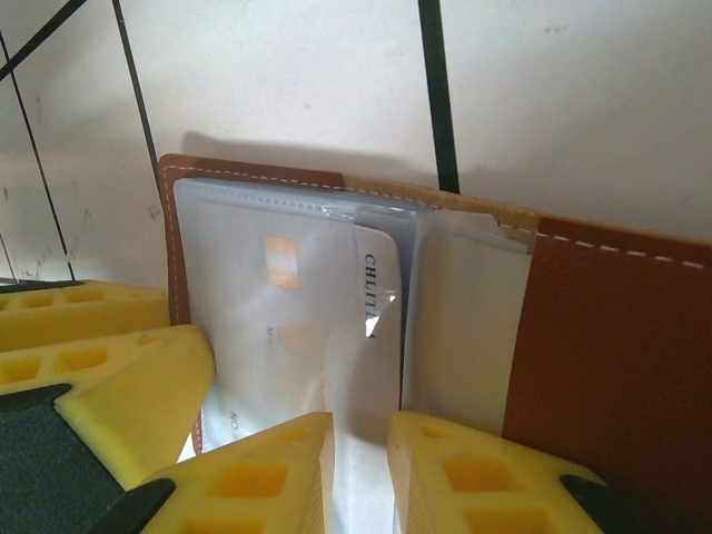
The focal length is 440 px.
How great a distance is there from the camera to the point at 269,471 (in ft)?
0.23

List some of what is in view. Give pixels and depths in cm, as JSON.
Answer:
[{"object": "brown leather panel", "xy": [613, 356], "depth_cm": 6.1}, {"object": "credit card", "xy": [302, 323], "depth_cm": 9.7}]

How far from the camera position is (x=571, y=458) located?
0.07 meters

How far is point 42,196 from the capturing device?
0.674 ft

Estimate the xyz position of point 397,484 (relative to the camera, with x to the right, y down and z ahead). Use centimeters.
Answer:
(0.8, 4.2, 8.6)

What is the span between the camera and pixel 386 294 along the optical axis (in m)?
0.08

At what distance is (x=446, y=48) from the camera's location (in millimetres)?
73

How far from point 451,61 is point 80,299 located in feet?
0.41

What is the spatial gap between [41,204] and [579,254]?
23.5 centimetres

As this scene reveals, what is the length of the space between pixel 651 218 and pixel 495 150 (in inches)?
0.98

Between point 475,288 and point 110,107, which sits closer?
point 475,288

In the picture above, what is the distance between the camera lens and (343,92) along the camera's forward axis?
88 millimetres

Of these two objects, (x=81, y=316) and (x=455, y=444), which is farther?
(x=81, y=316)

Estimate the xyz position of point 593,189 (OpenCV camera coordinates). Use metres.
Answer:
(0.036, -0.012, 0.065)

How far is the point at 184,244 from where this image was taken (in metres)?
0.12

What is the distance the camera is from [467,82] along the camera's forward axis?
0.238 ft

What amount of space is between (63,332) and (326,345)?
0.262 ft

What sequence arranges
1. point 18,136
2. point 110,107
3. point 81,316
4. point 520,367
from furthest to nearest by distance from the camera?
point 18,136, point 110,107, point 81,316, point 520,367
